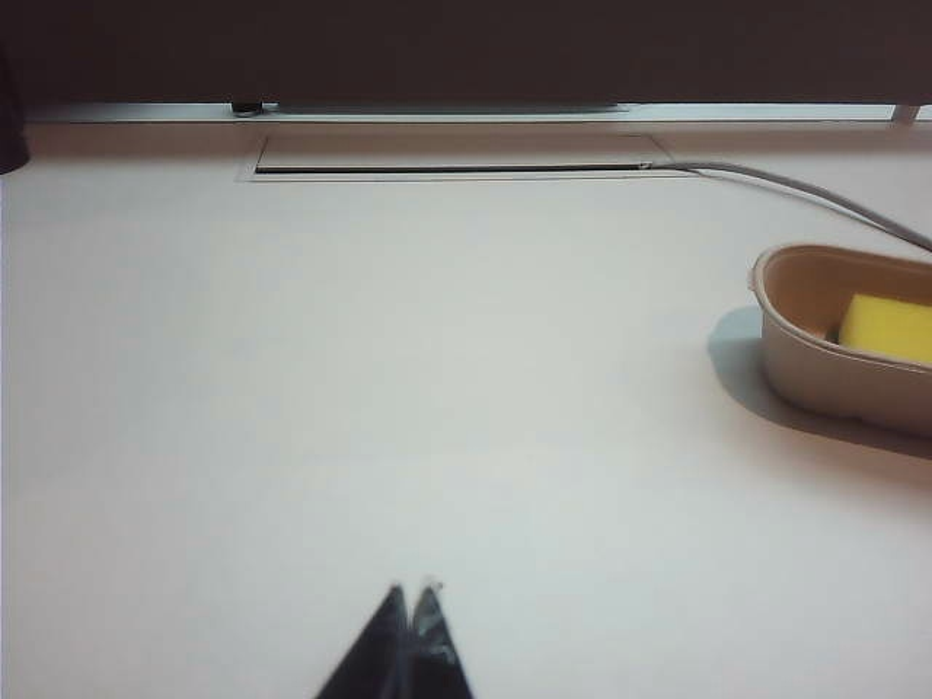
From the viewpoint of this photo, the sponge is 331 millimetres away.
